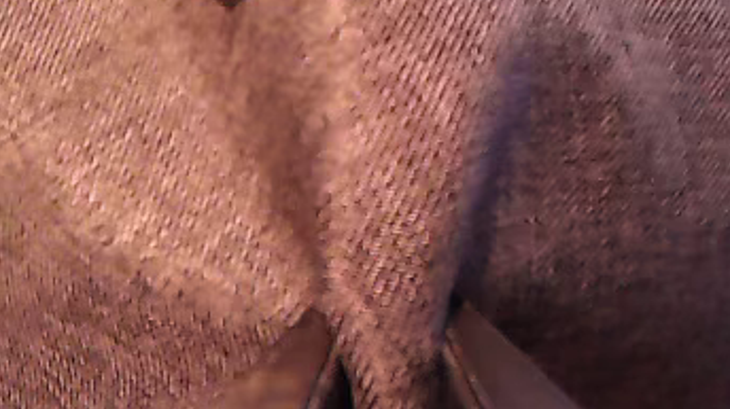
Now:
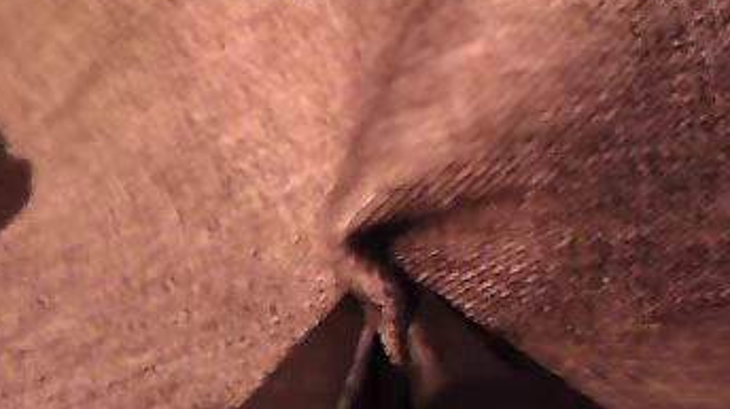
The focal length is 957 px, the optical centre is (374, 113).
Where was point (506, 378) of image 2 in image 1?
on the gripper
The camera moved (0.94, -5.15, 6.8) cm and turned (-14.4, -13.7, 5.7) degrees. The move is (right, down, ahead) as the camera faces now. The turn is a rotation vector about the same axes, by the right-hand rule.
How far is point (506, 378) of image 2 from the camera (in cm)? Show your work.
In image 1: it moves with the camera, so can't triangulate
Estimated depth ≈ 10.1 cm
